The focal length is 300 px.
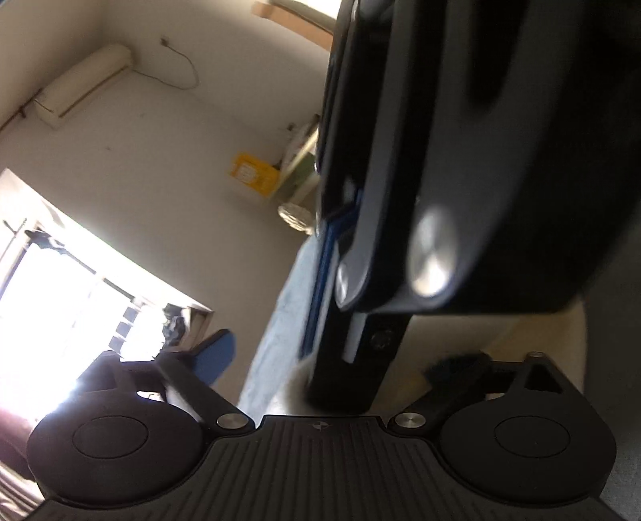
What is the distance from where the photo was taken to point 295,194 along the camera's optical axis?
170.2 centimetres

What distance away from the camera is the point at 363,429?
60 millimetres

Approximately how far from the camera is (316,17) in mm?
1211

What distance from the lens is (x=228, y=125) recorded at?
6.270 ft

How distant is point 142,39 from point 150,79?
37.6 centimetres

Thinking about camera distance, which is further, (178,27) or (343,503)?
(178,27)

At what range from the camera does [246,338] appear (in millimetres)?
1543

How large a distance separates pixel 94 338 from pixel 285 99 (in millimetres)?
2184

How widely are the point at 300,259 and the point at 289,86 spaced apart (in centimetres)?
128.5

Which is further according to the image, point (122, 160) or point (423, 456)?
point (122, 160)

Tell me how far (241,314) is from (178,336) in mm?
424

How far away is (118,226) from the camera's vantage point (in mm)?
1426

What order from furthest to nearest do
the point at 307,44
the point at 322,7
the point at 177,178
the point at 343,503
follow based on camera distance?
the point at 177,178, the point at 307,44, the point at 322,7, the point at 343,503

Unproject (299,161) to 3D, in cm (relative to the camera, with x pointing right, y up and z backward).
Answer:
(-11.5, 52.7, -146.4)

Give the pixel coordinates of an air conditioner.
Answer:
(83, 83)

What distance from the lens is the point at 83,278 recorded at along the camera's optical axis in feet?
5.90

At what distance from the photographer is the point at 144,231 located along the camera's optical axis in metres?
1.48

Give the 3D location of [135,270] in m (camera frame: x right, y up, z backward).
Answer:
(-1.105, -0.031, -1.536)
